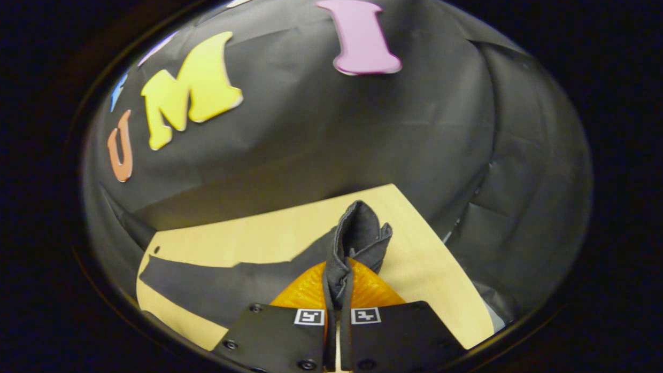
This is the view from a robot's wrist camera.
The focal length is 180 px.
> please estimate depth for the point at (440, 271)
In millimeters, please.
234 mm
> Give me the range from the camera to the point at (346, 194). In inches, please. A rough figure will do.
21 in
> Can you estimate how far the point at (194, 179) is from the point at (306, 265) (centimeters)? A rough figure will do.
43 cm
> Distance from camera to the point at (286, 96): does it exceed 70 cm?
no
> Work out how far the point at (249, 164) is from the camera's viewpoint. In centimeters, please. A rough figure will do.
42 cm
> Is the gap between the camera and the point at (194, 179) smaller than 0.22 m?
no
